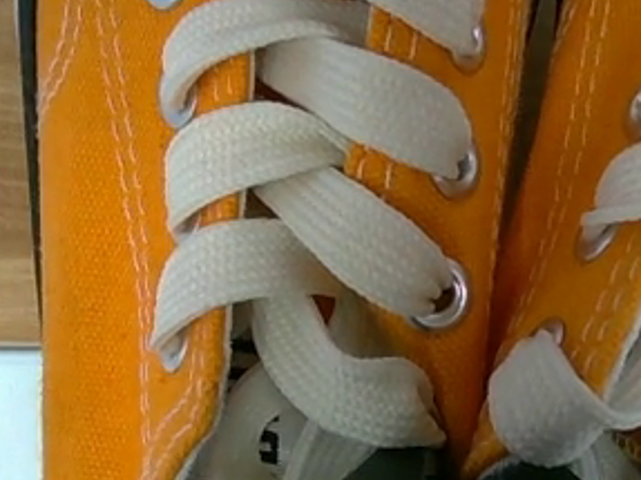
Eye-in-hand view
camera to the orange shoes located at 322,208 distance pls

11.3 centimetres

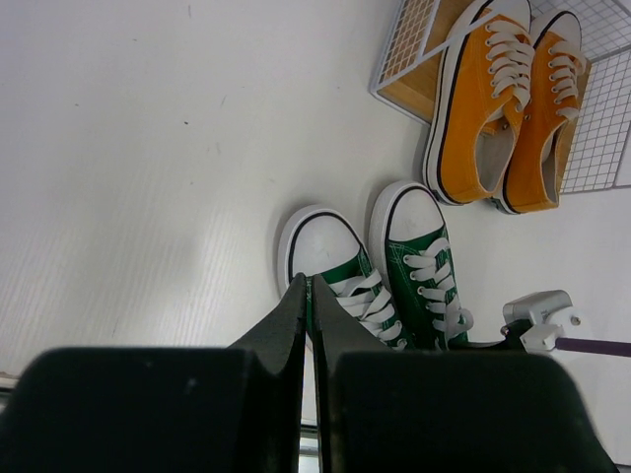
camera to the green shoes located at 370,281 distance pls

34.7 centimetres

